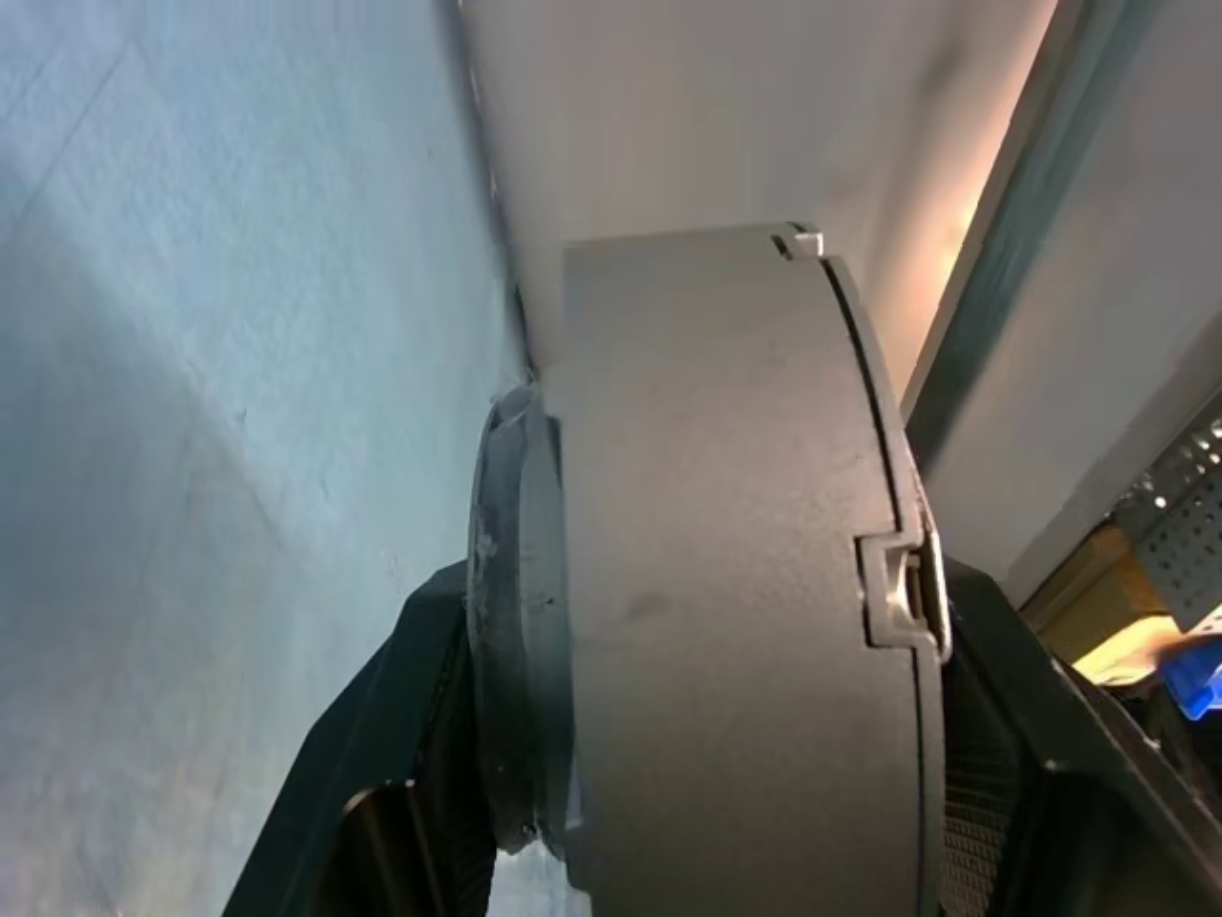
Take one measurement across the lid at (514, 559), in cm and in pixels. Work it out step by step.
Actual span: about 5.0 cm
Opposite edges: (507, 393), (528, 844)
Span in pixels = sqrt((528 - 507)^2 + (844 - 393)^2) = 451 px
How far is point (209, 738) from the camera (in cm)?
17.0
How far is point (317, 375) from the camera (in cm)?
25.6
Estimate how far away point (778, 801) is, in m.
0.06
